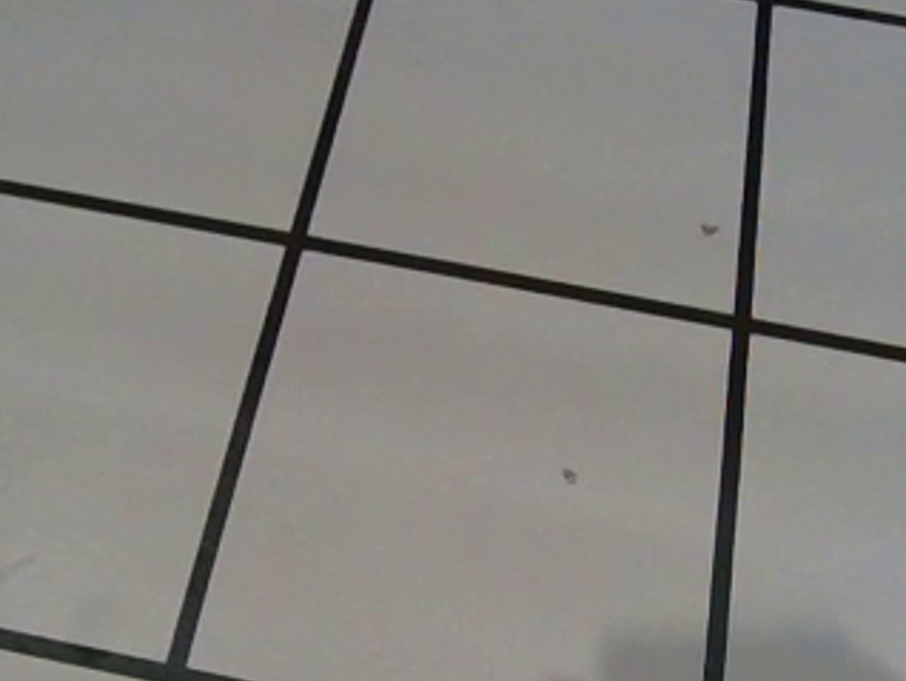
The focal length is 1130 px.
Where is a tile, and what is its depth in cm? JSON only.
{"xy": [500, 454], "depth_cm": 23.1}
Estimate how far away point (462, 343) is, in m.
0.24
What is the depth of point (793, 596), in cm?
22.0
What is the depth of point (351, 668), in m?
0.21
